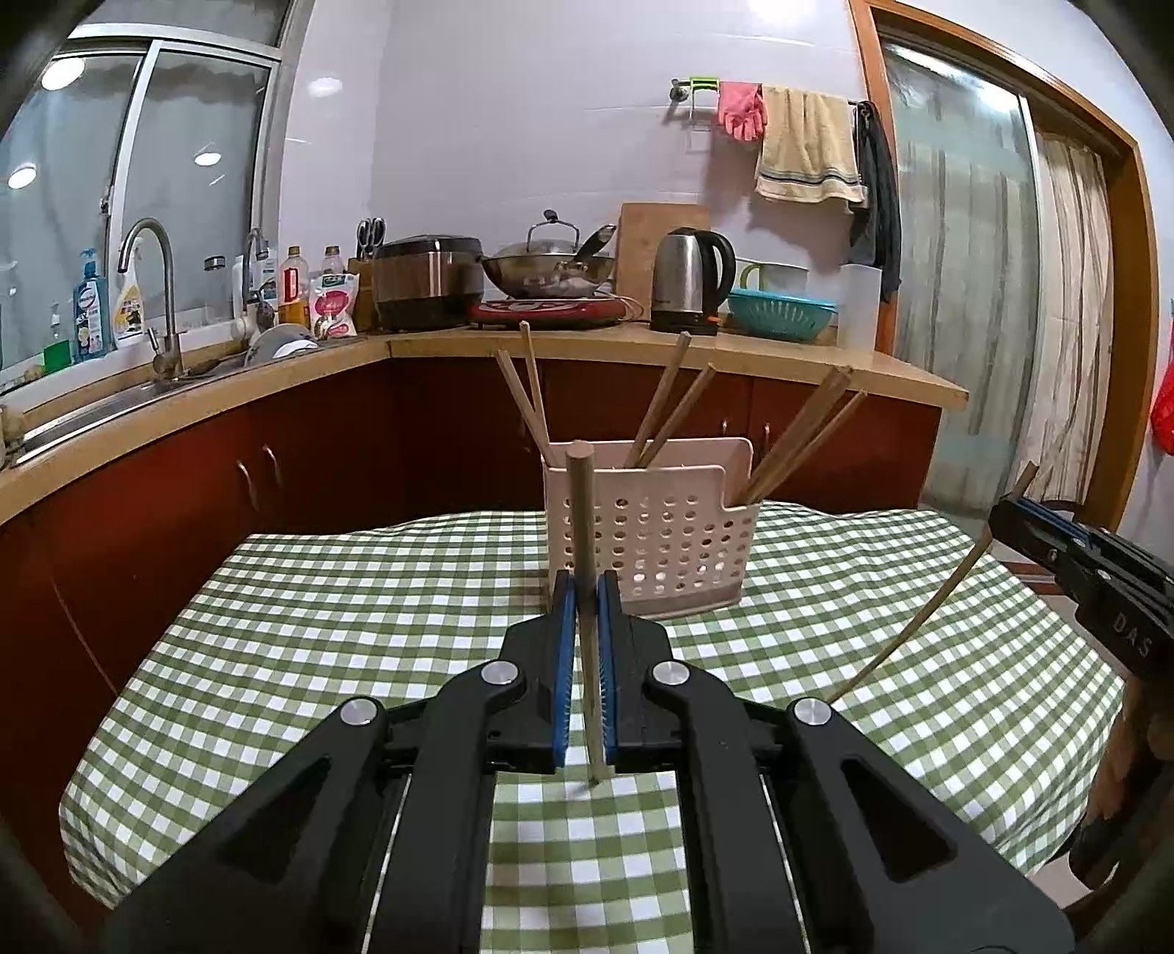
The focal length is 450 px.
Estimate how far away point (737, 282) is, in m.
0.964
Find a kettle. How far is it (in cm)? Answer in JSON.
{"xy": [690, 293], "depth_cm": 85.9}
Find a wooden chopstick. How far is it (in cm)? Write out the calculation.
Pixel: (654, 412)
Edges: (629, 468), (688, 332)
Size in pixels = sqrt((688 - 629)**2 + (468 - 332)**2) = 148 px
True size ~ 10.5 cm
Distance = focal length * true size / size in pixels = 450 * 10.5 / 148 = 31.9 cm
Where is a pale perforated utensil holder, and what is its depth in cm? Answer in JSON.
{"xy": [670, 538], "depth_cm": 35.3}
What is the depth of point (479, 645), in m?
0.348
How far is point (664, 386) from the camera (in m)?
0.301
